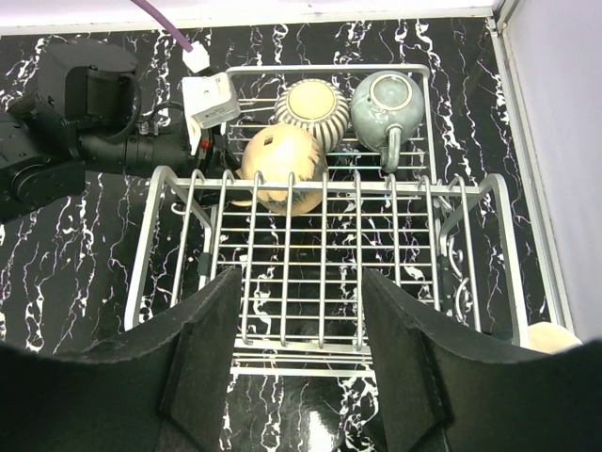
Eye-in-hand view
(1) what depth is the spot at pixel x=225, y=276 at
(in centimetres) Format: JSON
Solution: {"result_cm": 13.1}
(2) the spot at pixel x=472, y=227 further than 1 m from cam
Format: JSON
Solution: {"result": false}
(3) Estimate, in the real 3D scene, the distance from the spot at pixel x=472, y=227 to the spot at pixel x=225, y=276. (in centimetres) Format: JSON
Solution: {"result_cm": 49.4}
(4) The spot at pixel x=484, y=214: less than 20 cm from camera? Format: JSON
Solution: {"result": false}
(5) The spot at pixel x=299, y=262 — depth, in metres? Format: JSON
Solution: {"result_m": 0.532}
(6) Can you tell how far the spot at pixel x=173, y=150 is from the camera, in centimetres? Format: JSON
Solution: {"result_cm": 37.8}
